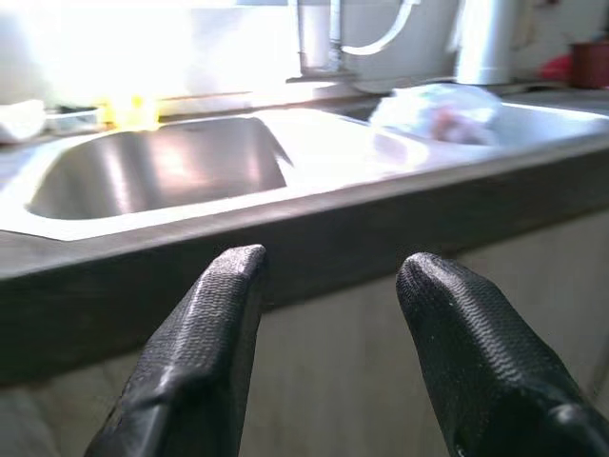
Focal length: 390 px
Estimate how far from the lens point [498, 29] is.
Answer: Roughly 799 millimetres
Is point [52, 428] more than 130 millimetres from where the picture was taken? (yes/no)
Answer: Yes
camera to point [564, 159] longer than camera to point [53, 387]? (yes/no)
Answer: Yes
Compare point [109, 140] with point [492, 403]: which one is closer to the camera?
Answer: Point [492, 403]
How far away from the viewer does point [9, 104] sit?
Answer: Roughly 638 millimetres
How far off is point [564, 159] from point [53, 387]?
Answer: Roughly 451 millimetres
